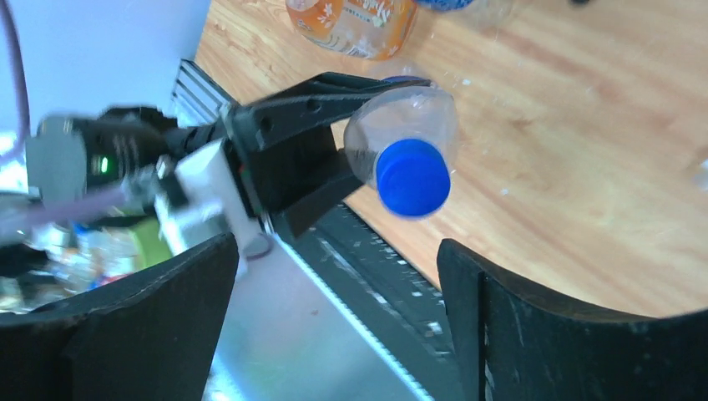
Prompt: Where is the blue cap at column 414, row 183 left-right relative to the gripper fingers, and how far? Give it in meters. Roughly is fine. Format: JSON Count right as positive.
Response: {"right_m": 0.03}

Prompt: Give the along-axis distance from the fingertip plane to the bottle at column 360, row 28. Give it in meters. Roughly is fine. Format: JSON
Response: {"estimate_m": 0.29}

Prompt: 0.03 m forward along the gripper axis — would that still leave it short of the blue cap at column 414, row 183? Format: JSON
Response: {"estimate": false}

